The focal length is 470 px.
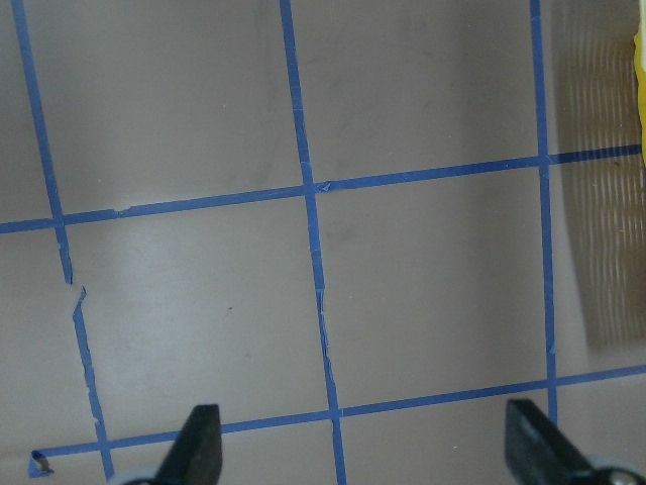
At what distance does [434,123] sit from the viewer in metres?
0.461

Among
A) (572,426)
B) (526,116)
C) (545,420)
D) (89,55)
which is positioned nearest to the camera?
(545,420)

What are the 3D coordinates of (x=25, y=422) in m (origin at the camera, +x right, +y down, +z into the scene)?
(-0.312, 0.188, 0.485)

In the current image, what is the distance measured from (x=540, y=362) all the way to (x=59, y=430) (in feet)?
1.690

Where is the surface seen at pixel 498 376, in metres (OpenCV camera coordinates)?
(0.186, 0.144, 0.506)

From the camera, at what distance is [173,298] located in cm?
47.4

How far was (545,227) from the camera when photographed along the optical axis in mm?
483

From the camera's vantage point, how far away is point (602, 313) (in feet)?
1.643

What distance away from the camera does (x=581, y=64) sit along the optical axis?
0.459 m

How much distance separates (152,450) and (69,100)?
36.2 centimetres

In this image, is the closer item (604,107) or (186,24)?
(186,24)

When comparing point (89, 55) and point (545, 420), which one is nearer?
point (545, 420)

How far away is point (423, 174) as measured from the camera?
0.467 m

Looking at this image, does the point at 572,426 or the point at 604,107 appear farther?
the point at 572,426

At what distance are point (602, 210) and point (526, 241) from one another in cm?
8.4

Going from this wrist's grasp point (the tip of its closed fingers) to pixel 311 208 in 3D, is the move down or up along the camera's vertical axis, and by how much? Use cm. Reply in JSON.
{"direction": "up", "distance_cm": 9.1}

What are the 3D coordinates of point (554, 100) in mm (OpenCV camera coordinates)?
(227, -140, 463)

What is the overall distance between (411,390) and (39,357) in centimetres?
38.5

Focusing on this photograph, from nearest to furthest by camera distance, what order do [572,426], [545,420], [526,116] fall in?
[545,420]
[526,116]
[572,426]

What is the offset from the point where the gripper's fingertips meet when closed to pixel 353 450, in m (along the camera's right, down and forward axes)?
(0.019, 0.168, 0.350)

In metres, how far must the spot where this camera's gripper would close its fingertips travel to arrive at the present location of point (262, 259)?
0.323

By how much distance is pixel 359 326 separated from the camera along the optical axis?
489mm

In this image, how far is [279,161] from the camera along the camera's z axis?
45.8 cm

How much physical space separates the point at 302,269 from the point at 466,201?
7.07 inches

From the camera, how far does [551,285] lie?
49.3cm

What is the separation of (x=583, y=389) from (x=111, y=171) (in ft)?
1.785

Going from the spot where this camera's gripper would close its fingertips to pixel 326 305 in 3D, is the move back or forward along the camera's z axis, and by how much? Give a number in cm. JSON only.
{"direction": "forward", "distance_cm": 32.3}
